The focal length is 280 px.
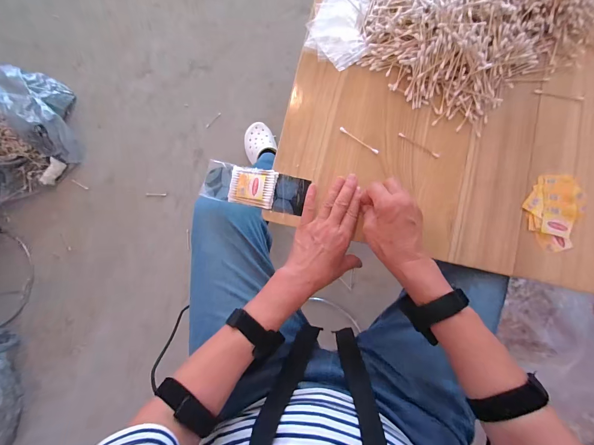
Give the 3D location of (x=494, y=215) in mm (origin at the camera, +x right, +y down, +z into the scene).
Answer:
(297, -10, 428)

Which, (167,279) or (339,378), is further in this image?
(167,279)

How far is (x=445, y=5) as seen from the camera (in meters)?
0.407

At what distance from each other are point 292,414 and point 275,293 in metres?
0.134

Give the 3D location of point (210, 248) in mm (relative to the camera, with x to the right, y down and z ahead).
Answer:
(-142, 43, 469)

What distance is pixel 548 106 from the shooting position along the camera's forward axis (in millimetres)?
442

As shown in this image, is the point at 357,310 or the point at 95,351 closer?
the point at 357,310

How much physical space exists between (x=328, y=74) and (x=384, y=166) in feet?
0.588

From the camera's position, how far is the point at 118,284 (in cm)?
102.6

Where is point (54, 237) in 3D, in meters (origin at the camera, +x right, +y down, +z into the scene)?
(-0.828, 0.052, 0.971)

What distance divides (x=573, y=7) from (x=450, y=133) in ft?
0.814

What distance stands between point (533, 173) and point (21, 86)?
1.403 m

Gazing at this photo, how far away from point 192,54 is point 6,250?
997mm

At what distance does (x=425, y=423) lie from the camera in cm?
35.6

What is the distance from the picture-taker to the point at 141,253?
1.003 meters

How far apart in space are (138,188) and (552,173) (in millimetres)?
1130

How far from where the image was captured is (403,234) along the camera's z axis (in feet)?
1.177

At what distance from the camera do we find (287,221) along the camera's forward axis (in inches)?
17.70

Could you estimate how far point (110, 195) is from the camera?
1.024 m

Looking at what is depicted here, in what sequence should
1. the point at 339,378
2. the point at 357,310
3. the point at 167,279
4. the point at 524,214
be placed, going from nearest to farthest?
1. the point at 339,378
2. the point at 524,214
3. the point at 357,310
4. the point at 167,279

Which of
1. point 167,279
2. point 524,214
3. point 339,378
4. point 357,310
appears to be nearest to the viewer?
point 339,378

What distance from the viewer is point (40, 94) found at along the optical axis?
3.152 ft
